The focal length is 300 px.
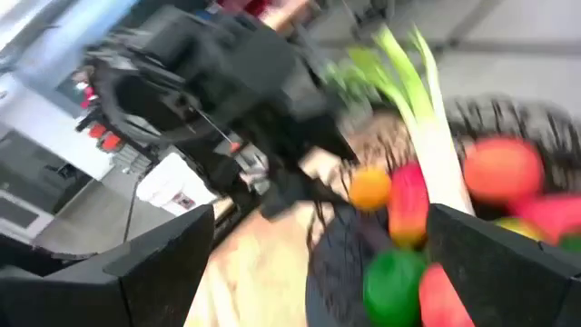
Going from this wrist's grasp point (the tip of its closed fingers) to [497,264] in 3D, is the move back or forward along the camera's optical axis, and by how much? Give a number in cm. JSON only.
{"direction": "back", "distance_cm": 3.5}

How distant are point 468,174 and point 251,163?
0.586m

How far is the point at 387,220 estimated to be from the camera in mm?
407

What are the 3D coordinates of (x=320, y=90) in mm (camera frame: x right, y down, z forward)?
(28, -73, 287)

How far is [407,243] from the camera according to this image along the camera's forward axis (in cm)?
37.9

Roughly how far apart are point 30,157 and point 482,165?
20.084 ft

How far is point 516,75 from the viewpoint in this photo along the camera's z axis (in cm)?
152.5

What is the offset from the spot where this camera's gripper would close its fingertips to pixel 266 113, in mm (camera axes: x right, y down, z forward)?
(-36, -71, 186)

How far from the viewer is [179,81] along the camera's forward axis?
255 mm

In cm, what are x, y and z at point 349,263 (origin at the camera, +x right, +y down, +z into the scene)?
(8.1, 13.8, 40.9)

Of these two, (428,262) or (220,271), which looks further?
(220,271)

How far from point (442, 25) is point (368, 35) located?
822 mm

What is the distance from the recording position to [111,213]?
4.199 metres

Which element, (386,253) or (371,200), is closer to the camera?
(386,253)

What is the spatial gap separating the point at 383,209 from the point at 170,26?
343 millimetres

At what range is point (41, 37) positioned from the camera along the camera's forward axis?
4.003 metres

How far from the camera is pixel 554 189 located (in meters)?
0.299

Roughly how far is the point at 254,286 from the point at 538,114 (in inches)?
19.77

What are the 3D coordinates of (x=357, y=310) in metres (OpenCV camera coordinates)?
(0.073, 0.161, 0.325)

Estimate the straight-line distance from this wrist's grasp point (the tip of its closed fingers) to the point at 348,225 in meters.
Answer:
0.337

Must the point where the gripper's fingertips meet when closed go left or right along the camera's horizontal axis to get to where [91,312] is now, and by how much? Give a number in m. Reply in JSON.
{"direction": "left", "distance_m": 0.045}

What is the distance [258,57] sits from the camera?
229 millimetres

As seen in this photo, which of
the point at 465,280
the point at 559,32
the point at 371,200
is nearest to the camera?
the point at 465,280

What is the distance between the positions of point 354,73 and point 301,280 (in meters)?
0.349

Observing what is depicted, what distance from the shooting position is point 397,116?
1.962 feet

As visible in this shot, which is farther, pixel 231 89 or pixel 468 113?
pixel 468 113

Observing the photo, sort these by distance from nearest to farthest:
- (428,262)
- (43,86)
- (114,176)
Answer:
(428,262) < (43,86) < (114,176)
